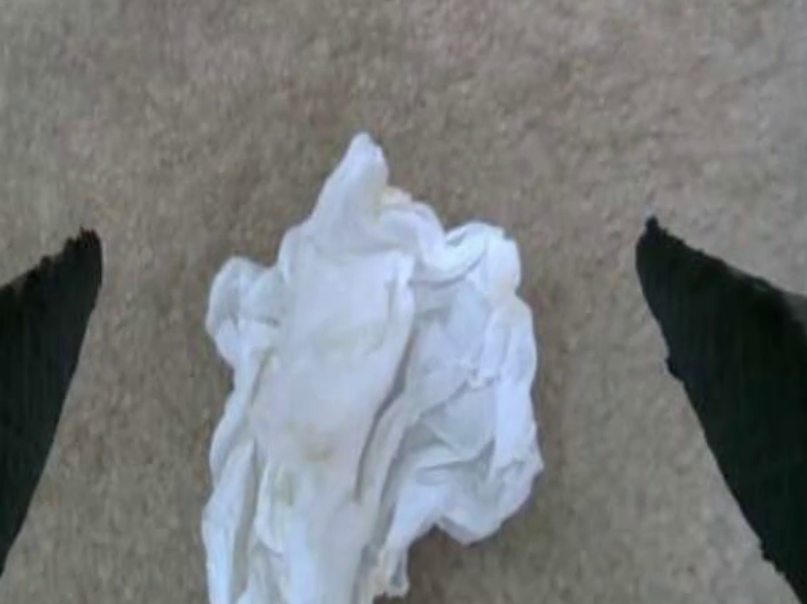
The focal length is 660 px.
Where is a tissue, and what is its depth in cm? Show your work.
Location: (373, 380)
Opposite edges: (224, 408), (534, 411)
Size in pixels = sqrt((534 - 224)**2 + (411 - 408)**2) = 310 px
Real size ~ 7.8 cm
Depth = focal length * real size / size in pixels = 660 * 7.8 / 310 = 16.6 cm
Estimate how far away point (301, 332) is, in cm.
17.0
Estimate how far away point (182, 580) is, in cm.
17.7
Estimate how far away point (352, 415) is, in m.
0.165
